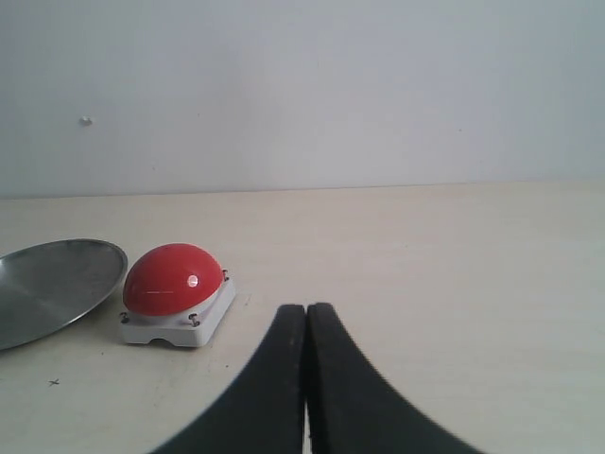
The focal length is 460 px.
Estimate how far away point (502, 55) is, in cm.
58.2
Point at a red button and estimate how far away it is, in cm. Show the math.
Pixel: (173, 280)
Endpoints: (123, 291), (234, 298)
Apparent size = sqrt((234 - 123)^2 + (298 - 291)^2) = 111 px
Physical size ≈ 10.2 cm
Distance = focal length * physical size / apparent size = 460 * 10.2 / 111 = 42.3 cm
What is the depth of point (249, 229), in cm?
61.3
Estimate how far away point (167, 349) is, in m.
0.414
